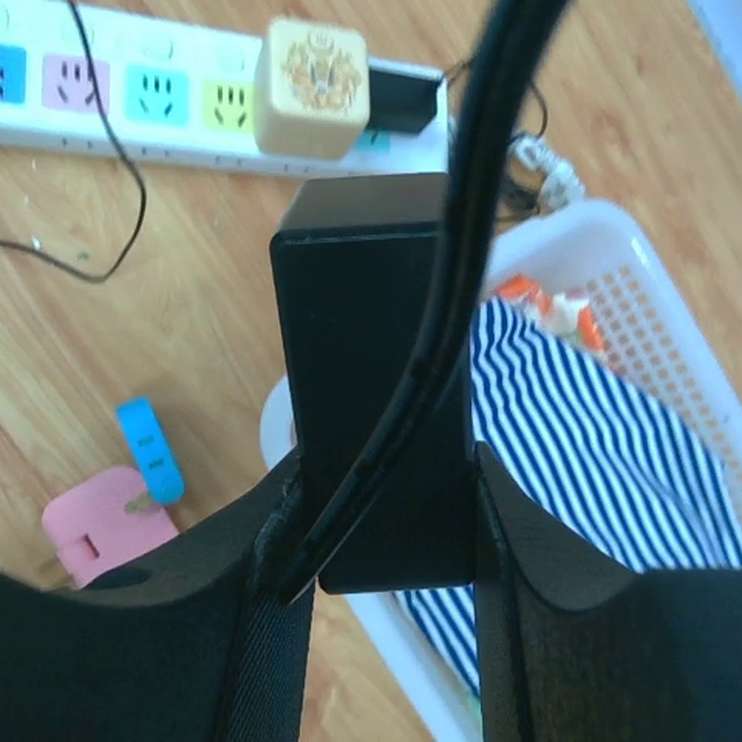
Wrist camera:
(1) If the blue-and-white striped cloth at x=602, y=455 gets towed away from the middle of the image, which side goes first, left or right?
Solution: Right.
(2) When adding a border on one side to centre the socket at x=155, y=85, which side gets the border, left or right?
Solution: Left.
